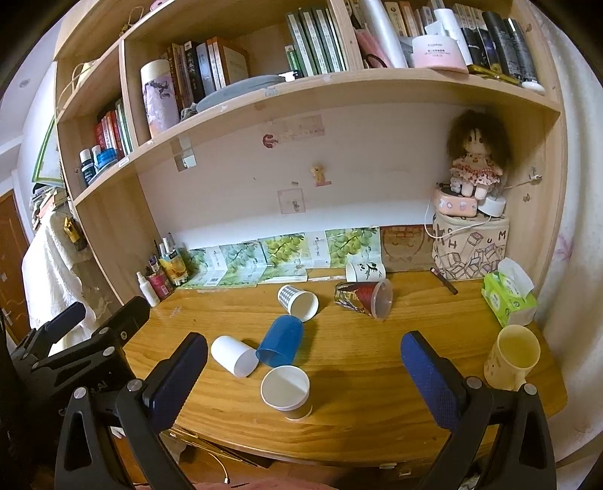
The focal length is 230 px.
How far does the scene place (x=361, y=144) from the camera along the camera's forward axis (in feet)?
1.664

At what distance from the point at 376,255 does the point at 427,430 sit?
1.648 feet

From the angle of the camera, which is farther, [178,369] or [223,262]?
[223,262]

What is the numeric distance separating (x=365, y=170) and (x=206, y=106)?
40.5 centimetres

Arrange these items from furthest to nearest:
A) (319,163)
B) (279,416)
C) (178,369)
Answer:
(319,163) → (279,416) → (178,369)

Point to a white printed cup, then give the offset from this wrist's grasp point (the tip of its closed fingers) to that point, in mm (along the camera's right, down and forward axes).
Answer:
(365, 271), offset (138, -24, 402)

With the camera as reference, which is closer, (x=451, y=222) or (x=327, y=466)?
(x=327, y=466)

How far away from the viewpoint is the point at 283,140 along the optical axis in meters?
0.535

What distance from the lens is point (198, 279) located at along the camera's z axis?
778mm

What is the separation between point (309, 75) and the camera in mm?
317

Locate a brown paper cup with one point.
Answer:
(286, 392)

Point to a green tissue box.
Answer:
(509, 294)

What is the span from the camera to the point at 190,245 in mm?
770

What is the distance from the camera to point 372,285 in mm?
447

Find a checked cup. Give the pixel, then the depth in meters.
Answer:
(298, 302), 0.492 meters

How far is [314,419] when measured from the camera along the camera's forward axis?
0.312 meters

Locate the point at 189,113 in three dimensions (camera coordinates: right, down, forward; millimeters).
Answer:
(-210, -278, 317)

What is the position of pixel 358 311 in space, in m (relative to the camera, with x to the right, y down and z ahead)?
(0.117, 0.101, 0.502)

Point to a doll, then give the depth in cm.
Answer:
(475,162), 38.6 cm

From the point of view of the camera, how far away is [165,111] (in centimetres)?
29.0

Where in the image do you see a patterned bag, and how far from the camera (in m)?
[471, 249], 0.450 m

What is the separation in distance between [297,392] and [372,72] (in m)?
0.426

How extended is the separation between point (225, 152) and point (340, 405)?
2.172 feet
